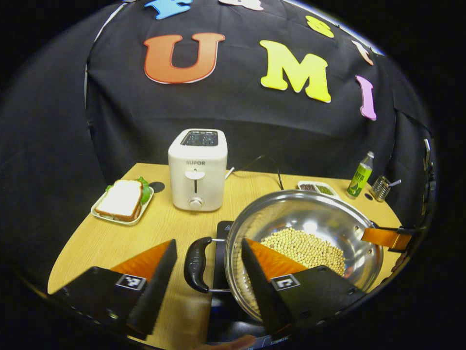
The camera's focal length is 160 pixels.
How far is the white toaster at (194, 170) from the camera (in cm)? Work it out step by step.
Real size ~ 11.6 cm
Opposite edges: (169, 170), (226, 170)
Size in pixels = 226 - 169 = 57 px
Depth = focal length * real size / size in pixels = 160 * 11.6 / 57 = 32.6 cm
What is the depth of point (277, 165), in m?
0.677
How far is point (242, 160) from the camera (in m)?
0.669
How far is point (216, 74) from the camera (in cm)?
47.8
